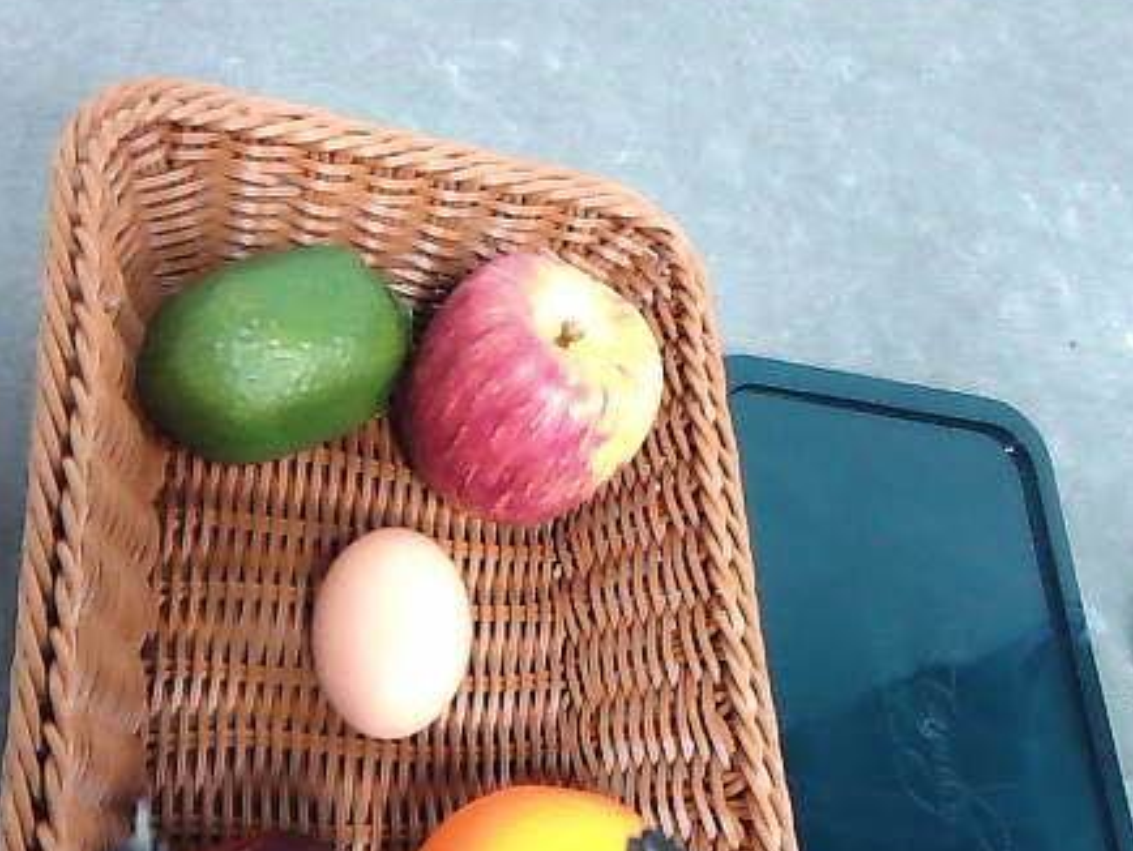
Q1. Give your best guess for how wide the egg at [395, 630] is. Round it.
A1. About 4 cm.

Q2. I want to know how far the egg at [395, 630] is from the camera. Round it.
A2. Estimated at 31 cm.

